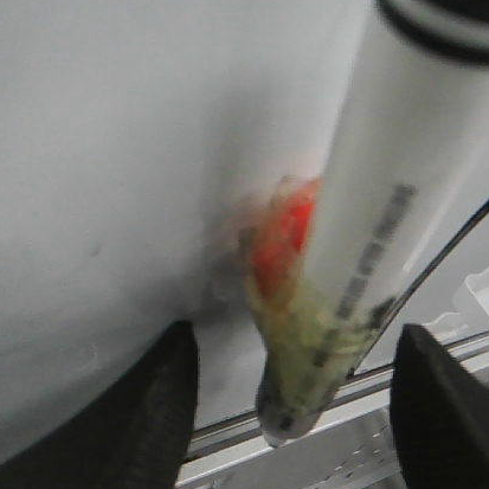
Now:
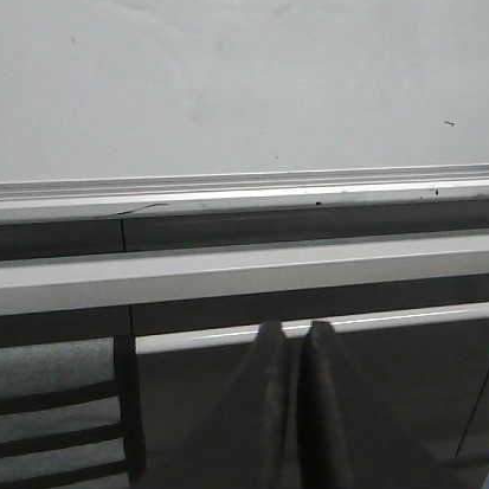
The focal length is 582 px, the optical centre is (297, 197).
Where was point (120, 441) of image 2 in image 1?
out of view
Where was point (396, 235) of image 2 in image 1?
out of view
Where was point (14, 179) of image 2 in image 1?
out of view
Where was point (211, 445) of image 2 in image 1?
on the gripper
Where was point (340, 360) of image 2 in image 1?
on the gripper
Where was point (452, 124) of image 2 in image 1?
out of view
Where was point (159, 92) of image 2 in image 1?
out of view
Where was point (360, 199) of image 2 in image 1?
out of view
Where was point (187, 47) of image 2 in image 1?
out of view
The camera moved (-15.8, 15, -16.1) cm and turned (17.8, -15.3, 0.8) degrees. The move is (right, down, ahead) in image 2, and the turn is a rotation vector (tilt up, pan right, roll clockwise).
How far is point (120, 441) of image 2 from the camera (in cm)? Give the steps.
Same point in image 1: out of view, so can't triangulate
Depth by eye ≈ 35.3 cm
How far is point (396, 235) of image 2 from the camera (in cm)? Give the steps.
Same point in image 1: out of view, so can't triangulate
Depth by eye ≈ 32.9 cm
